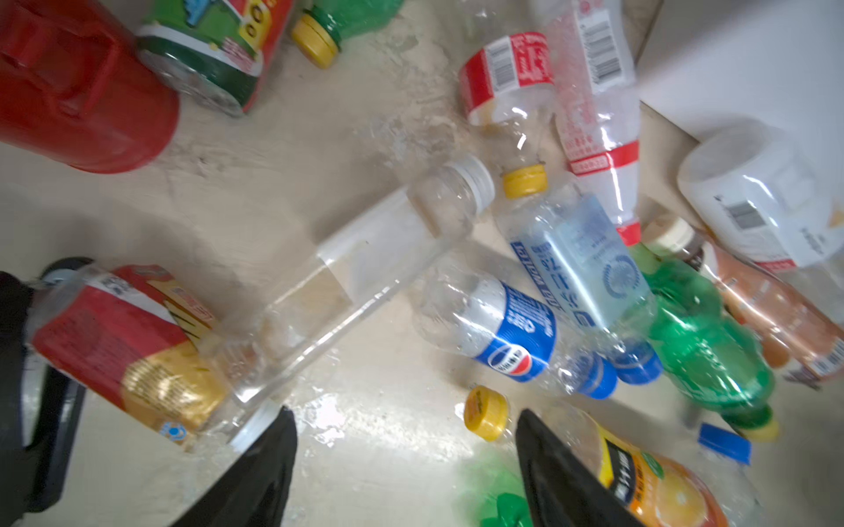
Q1. sideways offset the blue-capped bottle at (558, 229) vs gripper
A: left 10.2 cm
B: right 10.2 cm
A1. B

Q2. distance left right from fingers to the yellow cap at (312, 37)?
A: left 6.5 cm
B: right 6.5 cm
A2. A

Q3. in my own camera frame should I move up or down so I'm pointing straight at the blue-capped bottle at (558, 229)
A: down
B: up
A3. B

Q4. Tell me how far into the scene the yellow cap at (312, 37) sits, measured from the camera.
A: 9.6 cm
B: 19.8 cm
A4. B

